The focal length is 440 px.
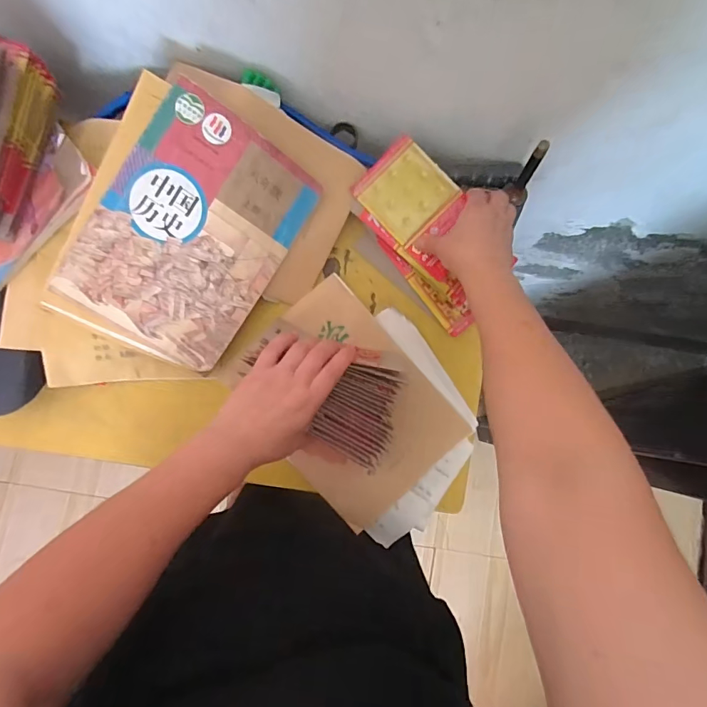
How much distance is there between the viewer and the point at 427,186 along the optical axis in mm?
509

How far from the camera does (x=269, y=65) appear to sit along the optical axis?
0.48 metres

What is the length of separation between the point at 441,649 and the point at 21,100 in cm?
67.2

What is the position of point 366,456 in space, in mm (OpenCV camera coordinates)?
(14, 107, 457)

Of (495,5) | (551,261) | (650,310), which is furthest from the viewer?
(650,310)

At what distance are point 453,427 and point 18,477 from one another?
51.45 inches

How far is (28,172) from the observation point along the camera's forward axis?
0.46 metres

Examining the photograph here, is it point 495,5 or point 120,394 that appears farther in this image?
point 120,394

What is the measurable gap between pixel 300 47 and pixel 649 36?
32.3 cm

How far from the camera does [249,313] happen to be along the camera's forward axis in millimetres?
517

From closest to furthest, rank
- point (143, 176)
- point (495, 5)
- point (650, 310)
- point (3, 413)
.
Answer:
point (495, 5), point (143, 176), point (3, 413), point (650, 310)

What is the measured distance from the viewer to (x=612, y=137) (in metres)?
0.53

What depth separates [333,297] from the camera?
53.6 centimetres

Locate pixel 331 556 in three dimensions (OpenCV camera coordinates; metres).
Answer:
(-0.025, 0.232, 0.499)

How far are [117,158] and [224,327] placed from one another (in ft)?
0.66

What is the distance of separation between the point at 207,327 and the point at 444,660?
411mm

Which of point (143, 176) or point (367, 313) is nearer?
point (143, 176)

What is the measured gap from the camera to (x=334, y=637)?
0.44 m

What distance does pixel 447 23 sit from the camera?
0.38m

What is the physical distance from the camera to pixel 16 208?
0.46 metres

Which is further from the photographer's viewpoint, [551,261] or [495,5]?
[551,261]

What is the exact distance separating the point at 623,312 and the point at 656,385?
33.3cm

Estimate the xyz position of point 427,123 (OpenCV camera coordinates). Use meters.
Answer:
(0.087, -0.269, 0.509)
